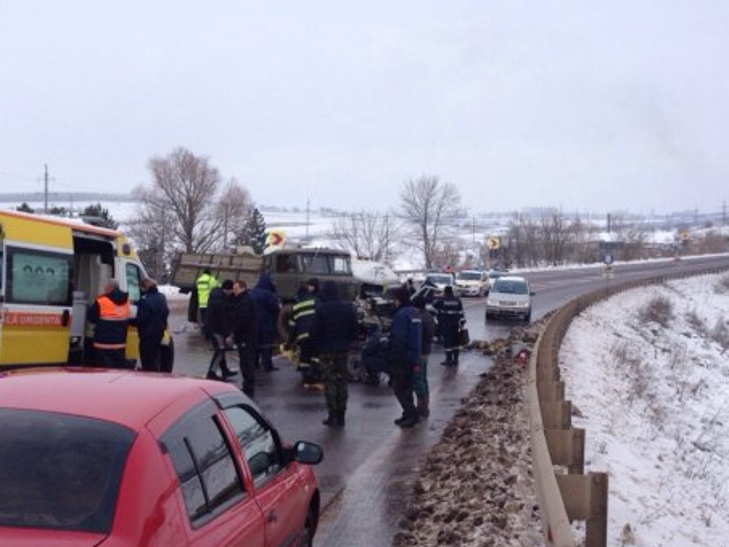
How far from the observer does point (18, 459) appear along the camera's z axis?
343cm

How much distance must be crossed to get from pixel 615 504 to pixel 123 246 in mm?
8415

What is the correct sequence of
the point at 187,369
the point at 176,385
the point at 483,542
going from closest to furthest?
the point at 176,385
the point at 483,542
the point at 187,369

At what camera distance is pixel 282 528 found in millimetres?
4918

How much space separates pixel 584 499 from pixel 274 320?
11.5 m

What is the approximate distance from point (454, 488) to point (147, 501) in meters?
5.38

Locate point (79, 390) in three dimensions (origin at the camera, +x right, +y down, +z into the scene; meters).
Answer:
(-1.24, 0.51, 4.01)

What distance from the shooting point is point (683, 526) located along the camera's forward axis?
904 centimetres

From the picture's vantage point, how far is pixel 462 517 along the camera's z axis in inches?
285

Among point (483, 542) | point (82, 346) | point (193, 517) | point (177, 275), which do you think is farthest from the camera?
point (177, 275)

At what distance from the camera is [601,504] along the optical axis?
545 cm

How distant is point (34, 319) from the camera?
36.0 ft

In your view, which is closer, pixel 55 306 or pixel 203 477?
pixel 203 477

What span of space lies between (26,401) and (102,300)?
7.94 metres

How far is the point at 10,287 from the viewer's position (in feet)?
34.1

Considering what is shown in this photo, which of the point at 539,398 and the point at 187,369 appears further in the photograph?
the point at 187,369

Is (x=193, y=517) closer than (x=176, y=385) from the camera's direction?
Yes

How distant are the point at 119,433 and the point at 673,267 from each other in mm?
76124

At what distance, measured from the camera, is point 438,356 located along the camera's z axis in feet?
70.2

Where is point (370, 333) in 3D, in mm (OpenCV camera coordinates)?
(120, 1187, 18371)

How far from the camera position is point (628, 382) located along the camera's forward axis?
63.9 ft

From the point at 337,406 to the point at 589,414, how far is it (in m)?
4.01

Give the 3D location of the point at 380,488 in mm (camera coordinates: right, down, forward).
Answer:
(146, 1989, 8657)
